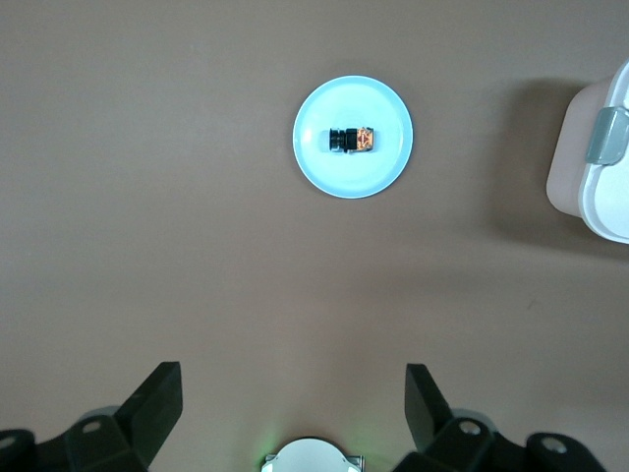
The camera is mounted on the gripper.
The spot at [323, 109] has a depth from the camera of 59.7 centimetres.
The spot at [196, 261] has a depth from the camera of 66.3 centimetres.
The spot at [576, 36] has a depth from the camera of 56.2 centimetres.
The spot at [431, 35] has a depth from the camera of 57.3 centimetres.
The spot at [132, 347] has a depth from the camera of 70.3 centimetres.
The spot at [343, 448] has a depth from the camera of 72.0 centimetres.
